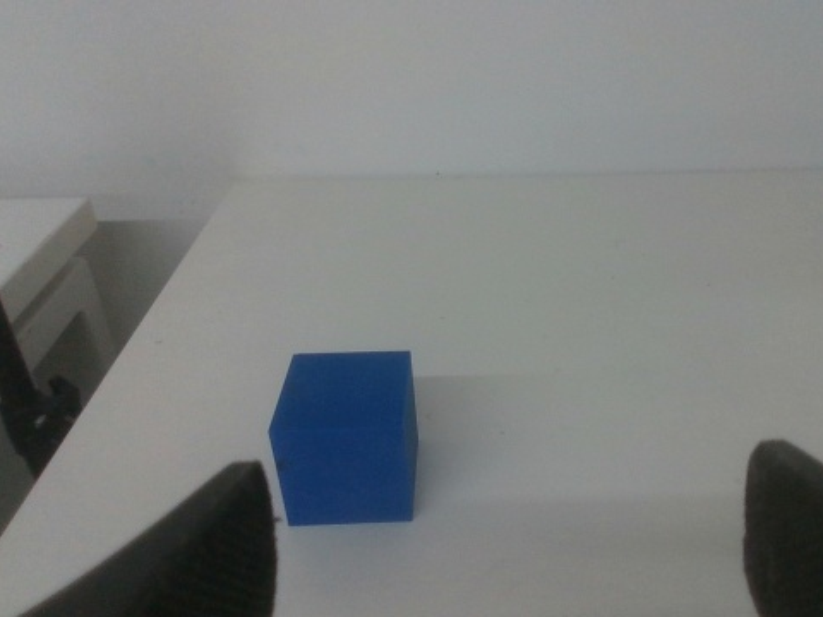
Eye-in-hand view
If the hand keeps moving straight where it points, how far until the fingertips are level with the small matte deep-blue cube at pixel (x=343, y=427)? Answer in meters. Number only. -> 0.160
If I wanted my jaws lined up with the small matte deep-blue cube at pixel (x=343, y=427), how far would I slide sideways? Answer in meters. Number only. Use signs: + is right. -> -0.060
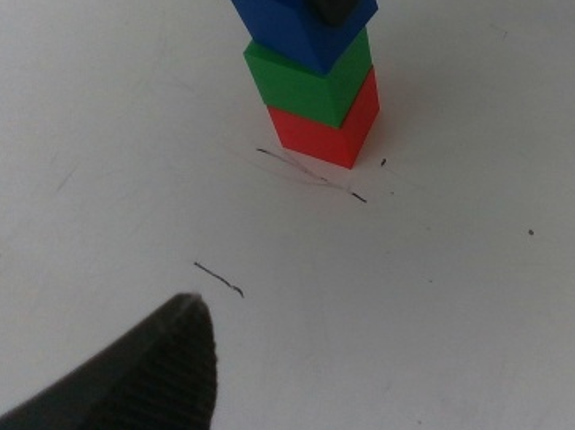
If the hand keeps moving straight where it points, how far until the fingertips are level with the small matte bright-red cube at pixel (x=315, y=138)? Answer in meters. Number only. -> 0.318
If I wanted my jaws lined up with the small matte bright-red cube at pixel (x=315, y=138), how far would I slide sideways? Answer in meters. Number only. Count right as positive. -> -0.055
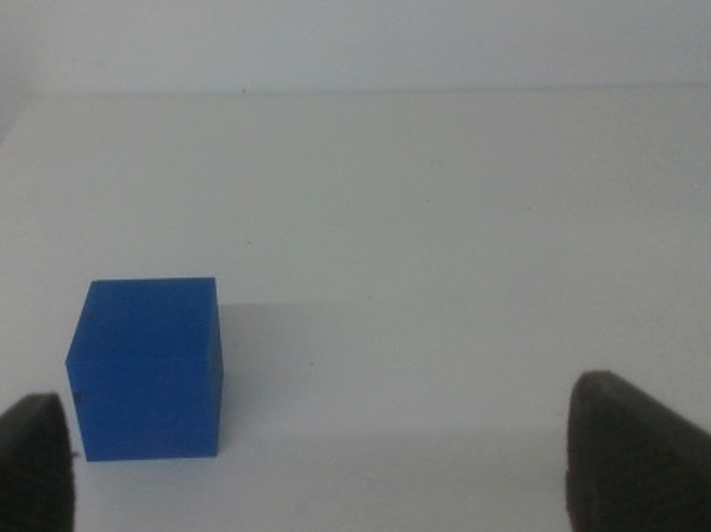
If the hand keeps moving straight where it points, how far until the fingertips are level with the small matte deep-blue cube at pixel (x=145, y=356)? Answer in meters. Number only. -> 0.160
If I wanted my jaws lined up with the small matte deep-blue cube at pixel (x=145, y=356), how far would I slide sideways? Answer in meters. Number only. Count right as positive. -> -0.061
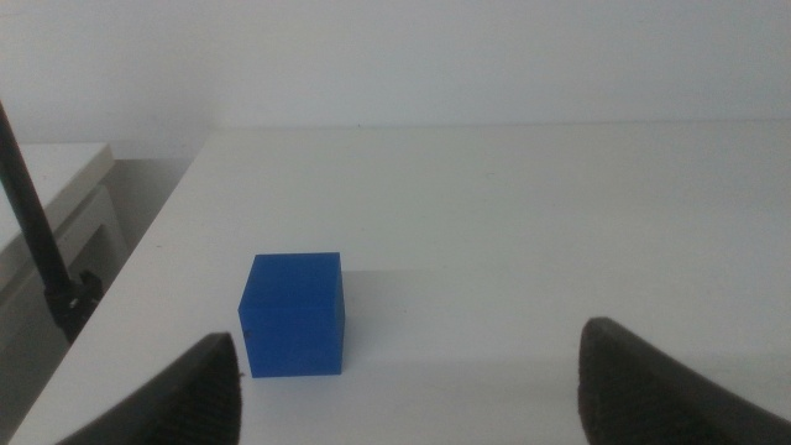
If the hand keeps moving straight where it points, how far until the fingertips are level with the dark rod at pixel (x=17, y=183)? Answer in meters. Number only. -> 0.311
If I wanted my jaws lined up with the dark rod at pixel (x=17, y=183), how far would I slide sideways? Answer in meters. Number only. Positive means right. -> -0.289
